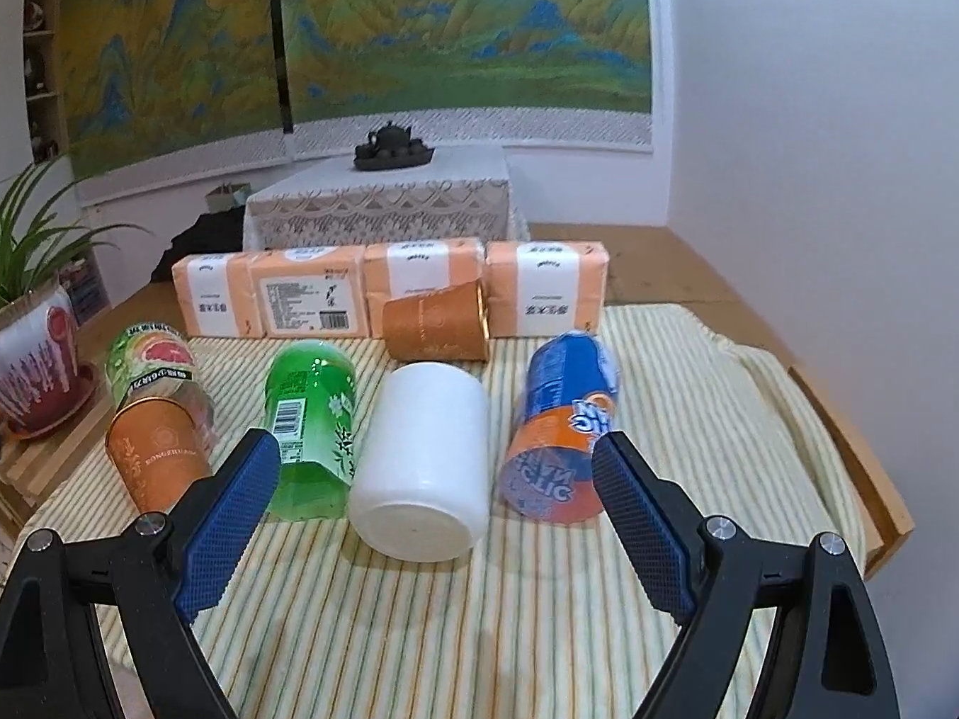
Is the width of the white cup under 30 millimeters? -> no
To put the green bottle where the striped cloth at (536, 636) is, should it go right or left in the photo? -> right
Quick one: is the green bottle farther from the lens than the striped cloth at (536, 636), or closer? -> farther
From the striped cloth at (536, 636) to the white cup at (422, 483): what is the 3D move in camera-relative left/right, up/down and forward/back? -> 56 millimeters left / 83 millimeters up / 20 millimeters forward
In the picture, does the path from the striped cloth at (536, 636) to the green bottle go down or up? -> up
